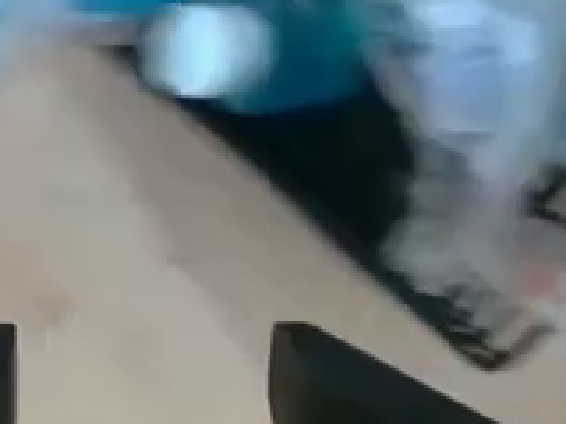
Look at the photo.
How far away from the viewer does the basket at 380,104 sit?
A) 16.0 centimeters
B) 8.4 centimeters
C) 30.6 centimeters
C)
Quick one: depth of pixel 358,199?
A) 18.5 centimeters
B) 31.0 centimeters
B)
camera to pixel 93,202 distance pls
A) 31.3 centimeters
B) 19.6 centimeters
C) 12.3 centimeters
A)
Pixel 263,258 is how far from the camera?
A) 61.7 centimeters
B) 121.3 centimeters
C) 31.4 centimeters
C)
What's the depth to pixel 98,266?
A) 69.1 centimeters
B) 46.6 centimeters
C) 21.3 centimeters
D) 31.5 centimeters
D)
Say the depth of pixel 107,283.
A) 60.7 centimeters
B) 31.5 centimeters
B)
Work out how far pixel 316,311 is from the camera's viewpoint.
A) 68.9 centimeters
B) 31.6 centimeters
C) 150.3 centimeters
D) 14.5 centimeters
B)
Not the pixel distance, the real one: how far is the basket at 380,104 from pixel 93,202?
A) 10.1 centimeters
B) 4.7 centimeters
A)
